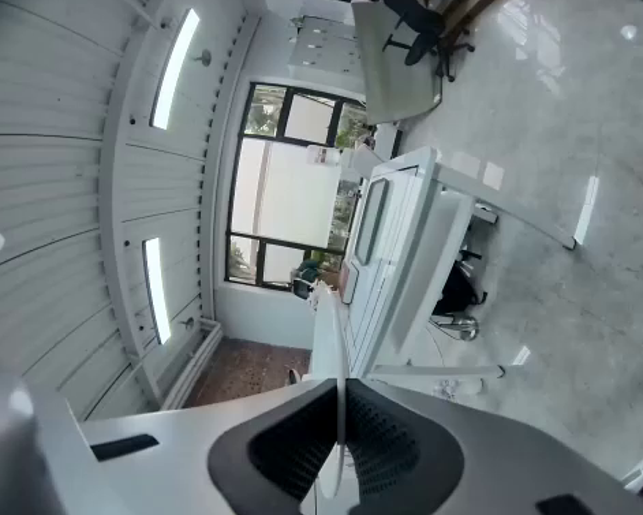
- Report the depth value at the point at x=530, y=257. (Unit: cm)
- around 71.1 cm
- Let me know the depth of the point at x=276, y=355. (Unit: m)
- around 3.812 m
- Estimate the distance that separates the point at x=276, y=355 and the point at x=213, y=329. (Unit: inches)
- around 52.4 in
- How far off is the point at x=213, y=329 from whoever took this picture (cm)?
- around 366.4 cm
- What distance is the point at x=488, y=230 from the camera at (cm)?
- around 102.7 cm
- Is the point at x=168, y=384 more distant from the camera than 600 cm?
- no
